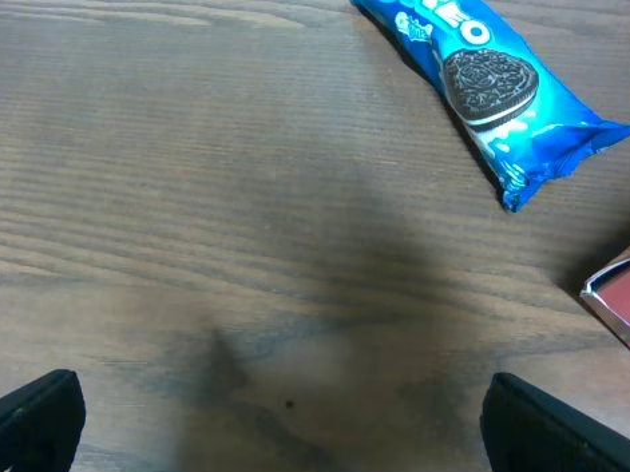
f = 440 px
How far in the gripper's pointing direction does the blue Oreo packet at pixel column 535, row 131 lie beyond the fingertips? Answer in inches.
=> 4.5 in
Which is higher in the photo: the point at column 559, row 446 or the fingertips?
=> the fingertips
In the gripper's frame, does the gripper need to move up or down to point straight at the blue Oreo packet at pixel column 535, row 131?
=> up
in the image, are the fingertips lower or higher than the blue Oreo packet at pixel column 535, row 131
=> lower
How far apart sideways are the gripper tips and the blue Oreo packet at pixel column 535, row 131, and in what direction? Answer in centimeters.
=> right: 10.9 cm
